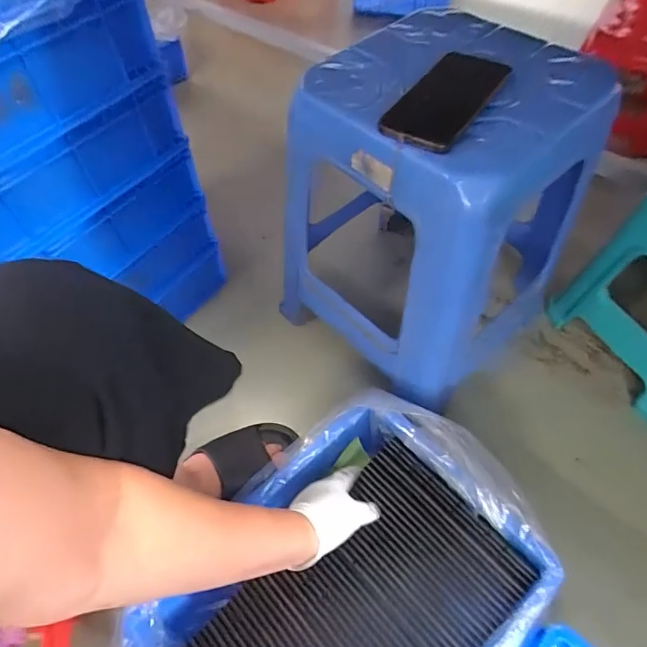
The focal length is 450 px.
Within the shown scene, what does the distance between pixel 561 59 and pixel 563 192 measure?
0.158 m

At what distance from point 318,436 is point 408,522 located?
6.11 inches

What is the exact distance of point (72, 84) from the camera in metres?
0.485

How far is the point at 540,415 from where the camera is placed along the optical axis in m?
0.761

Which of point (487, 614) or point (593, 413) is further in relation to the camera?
point (593, 413)

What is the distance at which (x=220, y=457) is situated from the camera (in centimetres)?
62.3

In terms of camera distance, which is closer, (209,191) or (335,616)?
(335,616)

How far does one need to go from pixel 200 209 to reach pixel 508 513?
62.2 centimetres

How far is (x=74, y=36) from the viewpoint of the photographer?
46.0cm

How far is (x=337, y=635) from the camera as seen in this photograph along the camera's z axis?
51.1 centimetres

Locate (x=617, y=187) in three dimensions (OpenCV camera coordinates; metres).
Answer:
(0.508, -0.236, 0.784)

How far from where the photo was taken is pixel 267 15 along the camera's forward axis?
1.482 metres

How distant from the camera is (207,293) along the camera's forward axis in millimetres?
868

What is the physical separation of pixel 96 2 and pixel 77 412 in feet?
1.354

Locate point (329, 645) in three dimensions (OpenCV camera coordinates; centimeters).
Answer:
(0.7, 36.2, 50.7)

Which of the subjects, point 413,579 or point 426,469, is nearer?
point 413,579

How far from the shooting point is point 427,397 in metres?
0.665

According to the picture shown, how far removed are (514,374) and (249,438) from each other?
1.504ft

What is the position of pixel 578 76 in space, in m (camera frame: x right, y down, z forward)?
(0.260, -0.252, 0.462)

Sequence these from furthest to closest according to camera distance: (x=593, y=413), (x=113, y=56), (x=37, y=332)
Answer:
(x=593, y=413)
(x=113, y=56)
(x=37, y=332)

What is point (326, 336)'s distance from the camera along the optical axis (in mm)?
816

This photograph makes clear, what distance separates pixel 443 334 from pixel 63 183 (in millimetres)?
504

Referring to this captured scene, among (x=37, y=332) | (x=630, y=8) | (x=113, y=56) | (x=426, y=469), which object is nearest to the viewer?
(x=37, y=332)
